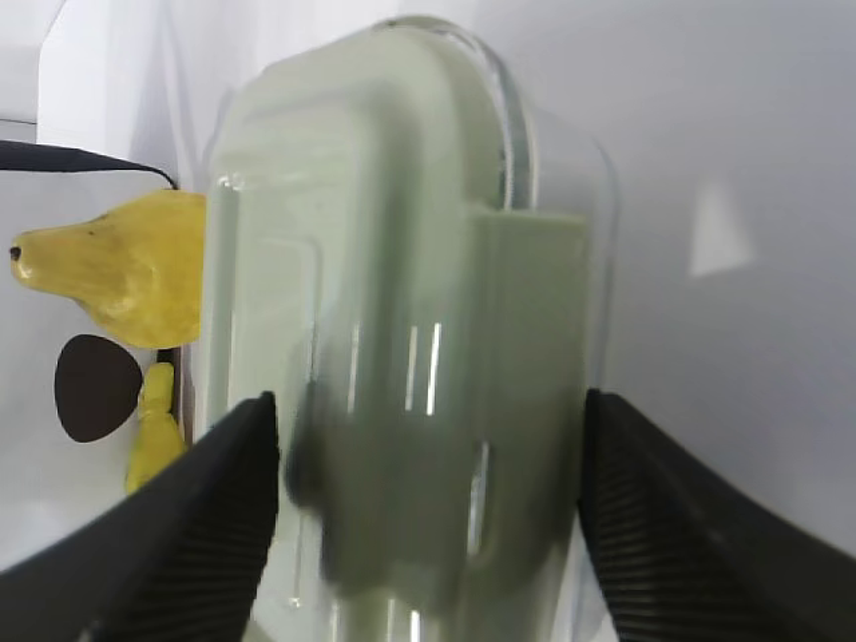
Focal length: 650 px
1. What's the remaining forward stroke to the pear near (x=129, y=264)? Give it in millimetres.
146
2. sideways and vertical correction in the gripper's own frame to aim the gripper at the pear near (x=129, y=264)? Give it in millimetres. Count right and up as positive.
[-114, -23]
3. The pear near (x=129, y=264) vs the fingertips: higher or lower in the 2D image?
higher
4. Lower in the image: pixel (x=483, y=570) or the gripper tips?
pixel (x=483, y=570)
